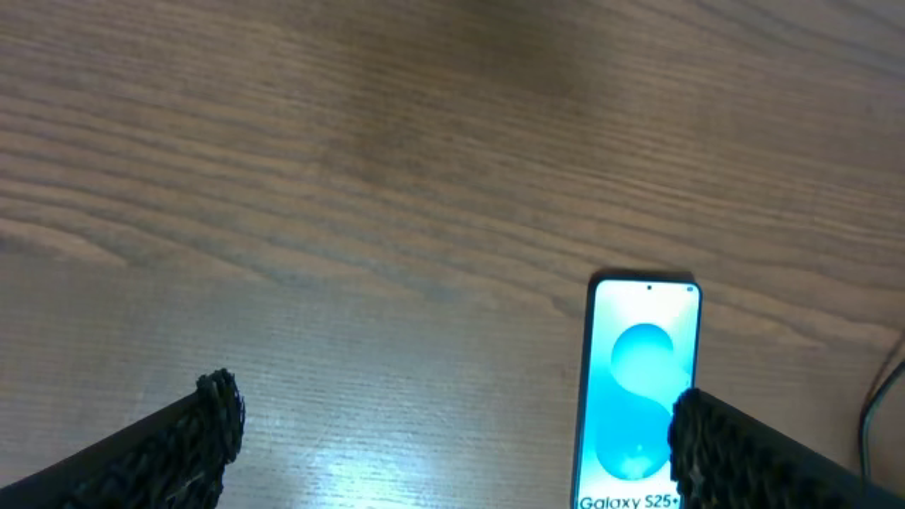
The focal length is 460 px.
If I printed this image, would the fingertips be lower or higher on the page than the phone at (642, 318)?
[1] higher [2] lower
2

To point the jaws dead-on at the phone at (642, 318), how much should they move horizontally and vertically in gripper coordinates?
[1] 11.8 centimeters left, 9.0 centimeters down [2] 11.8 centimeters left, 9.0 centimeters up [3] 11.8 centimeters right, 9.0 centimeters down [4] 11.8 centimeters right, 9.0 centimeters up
3

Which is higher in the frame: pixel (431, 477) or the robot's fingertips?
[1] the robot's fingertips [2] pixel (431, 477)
1

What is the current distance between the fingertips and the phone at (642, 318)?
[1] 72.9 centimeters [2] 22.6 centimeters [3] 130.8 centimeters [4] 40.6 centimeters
2

